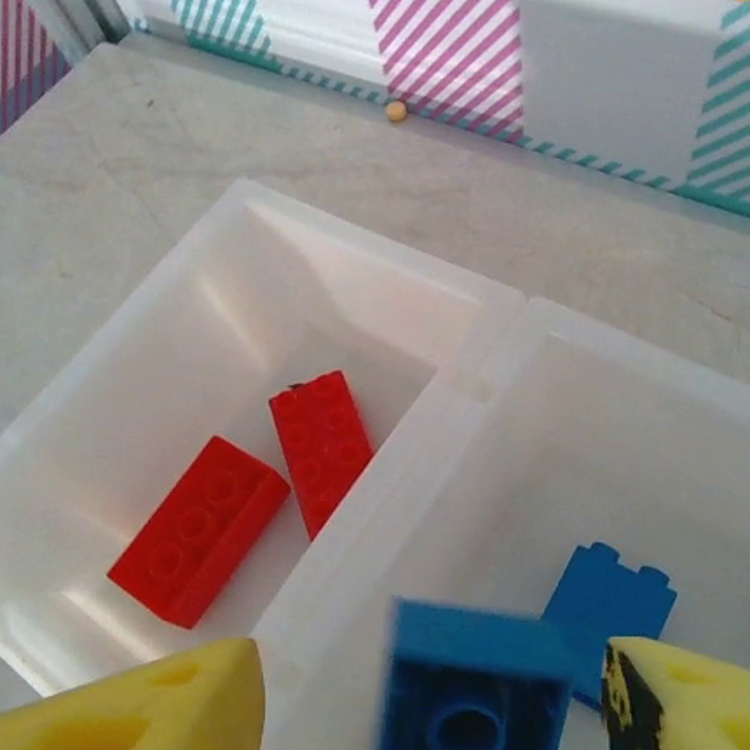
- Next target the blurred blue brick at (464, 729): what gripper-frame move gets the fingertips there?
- Right: 4 mm, down: 3 mm and back: 6 mm
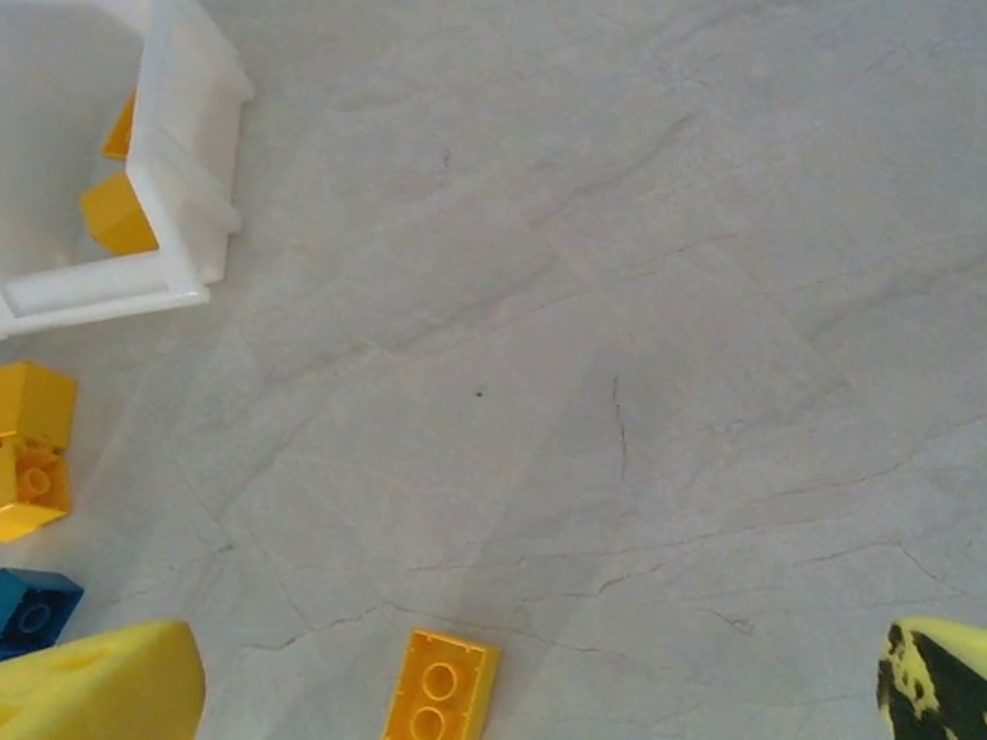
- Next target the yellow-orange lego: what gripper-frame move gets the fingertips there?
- Left: 35 mm, down: 153 mm and forward: 121 mm
